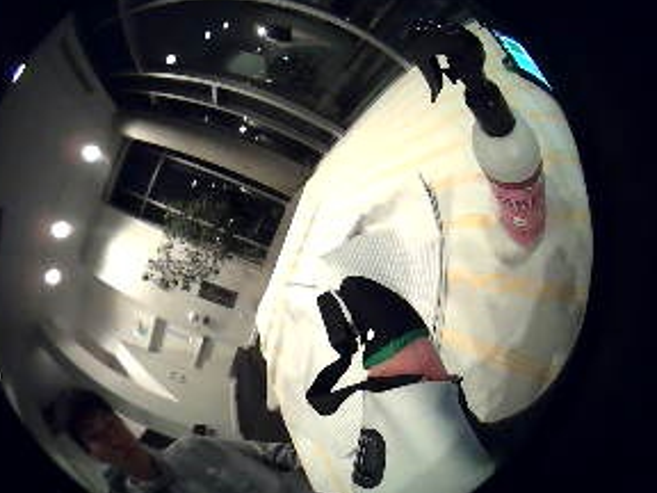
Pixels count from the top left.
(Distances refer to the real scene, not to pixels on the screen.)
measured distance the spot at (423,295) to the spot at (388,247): 9.2 centimeters
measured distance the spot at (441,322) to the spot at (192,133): 310.0 centimeters
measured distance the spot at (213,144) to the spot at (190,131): 44.1 centimeters
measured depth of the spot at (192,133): 175.9 centimeters
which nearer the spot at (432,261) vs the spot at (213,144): the spot at (432,261)
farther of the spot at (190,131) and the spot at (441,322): the spot at (190,131)
